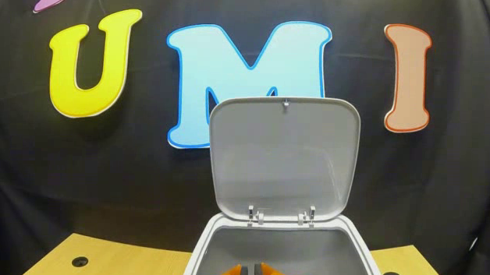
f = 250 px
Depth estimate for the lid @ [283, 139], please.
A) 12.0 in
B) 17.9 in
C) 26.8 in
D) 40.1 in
A
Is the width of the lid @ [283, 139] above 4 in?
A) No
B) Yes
B
